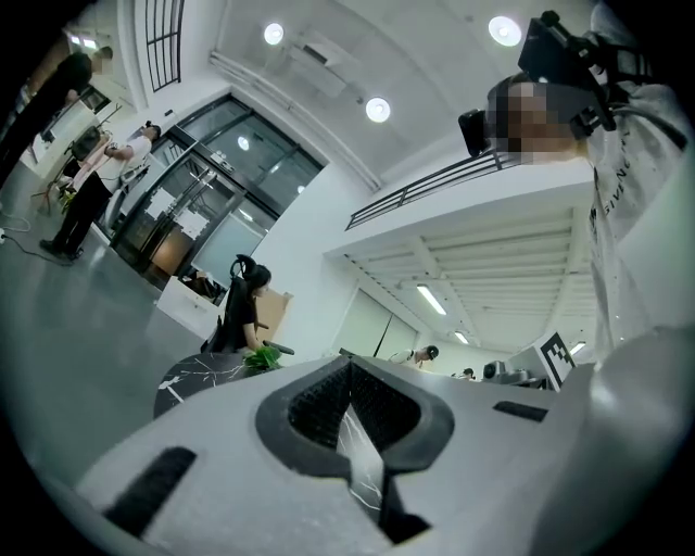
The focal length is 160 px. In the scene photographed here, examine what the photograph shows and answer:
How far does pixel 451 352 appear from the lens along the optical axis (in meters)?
5.115

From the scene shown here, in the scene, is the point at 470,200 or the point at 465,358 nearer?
the point at 470,200

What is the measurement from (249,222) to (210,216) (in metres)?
0.794

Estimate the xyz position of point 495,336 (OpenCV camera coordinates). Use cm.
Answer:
(428.7, 173.8, 367.7)

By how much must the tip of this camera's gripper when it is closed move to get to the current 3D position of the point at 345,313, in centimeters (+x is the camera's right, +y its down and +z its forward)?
(-7.2, 83.0, 377.0)

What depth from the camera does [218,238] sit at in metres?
2.635

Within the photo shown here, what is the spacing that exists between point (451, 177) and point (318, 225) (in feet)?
8.783

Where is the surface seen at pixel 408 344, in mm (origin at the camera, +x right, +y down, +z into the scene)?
(2130, 2416, 5366)

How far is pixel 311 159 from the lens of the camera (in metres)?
3.788

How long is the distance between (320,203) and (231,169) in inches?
82.42

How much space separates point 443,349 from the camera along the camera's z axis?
5.372m

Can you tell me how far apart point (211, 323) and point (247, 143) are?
396.8cm

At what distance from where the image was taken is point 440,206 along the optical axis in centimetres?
156.8

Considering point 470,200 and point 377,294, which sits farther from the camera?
point 377,294

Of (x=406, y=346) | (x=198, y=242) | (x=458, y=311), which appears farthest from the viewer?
(x=406, y=346)

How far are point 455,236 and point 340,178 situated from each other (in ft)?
10.651

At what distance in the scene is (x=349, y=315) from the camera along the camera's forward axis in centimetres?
400.1

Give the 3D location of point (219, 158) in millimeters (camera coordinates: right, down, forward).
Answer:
(-2670, -2469, 2433)

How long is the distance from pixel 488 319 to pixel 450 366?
8.978 feet

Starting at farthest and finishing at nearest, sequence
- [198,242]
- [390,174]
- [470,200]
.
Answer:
[390,174] > [198,242] > [470,200]

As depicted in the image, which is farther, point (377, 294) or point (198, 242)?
point (377, 294)

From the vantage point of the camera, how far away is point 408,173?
3.497 metres

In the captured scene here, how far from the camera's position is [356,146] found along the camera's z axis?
11.783ft

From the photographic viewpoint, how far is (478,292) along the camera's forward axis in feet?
8.595

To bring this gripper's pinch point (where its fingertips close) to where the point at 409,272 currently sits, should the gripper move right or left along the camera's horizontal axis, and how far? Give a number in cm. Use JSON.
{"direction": "right", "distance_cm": 124.2}

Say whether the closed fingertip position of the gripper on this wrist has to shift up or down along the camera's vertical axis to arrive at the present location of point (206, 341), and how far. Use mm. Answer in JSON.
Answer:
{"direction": "down", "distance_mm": 417}

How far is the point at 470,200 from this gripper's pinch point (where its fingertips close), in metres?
1.832
